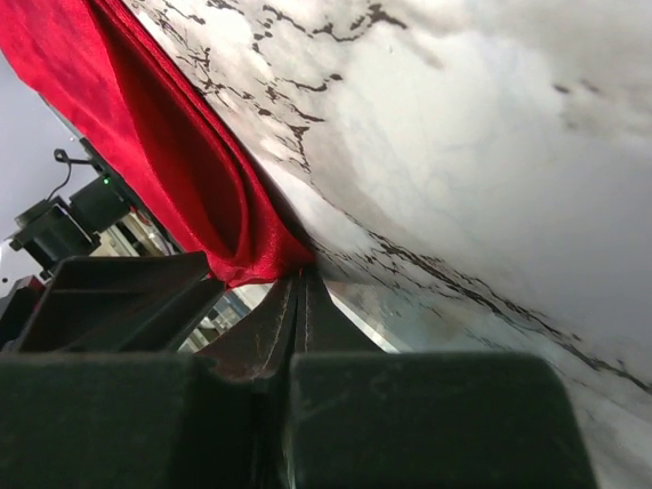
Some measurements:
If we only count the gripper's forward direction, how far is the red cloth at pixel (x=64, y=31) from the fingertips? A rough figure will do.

I'd say 8 cm.

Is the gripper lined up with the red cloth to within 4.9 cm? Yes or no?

No.

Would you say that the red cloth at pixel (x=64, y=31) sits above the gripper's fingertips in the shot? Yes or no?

Yes.

